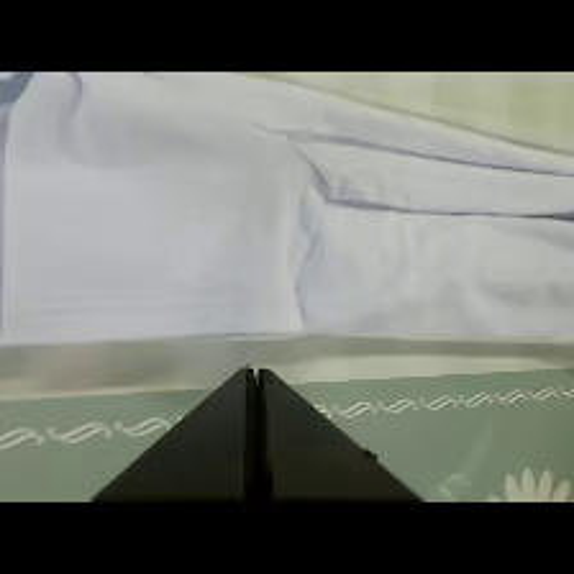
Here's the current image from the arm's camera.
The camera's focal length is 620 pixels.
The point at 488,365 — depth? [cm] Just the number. 45.2
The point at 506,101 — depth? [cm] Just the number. 47.6
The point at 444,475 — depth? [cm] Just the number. 42.4
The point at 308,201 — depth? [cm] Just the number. 40.0
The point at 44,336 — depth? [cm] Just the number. 32.3
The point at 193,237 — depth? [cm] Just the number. 36.4
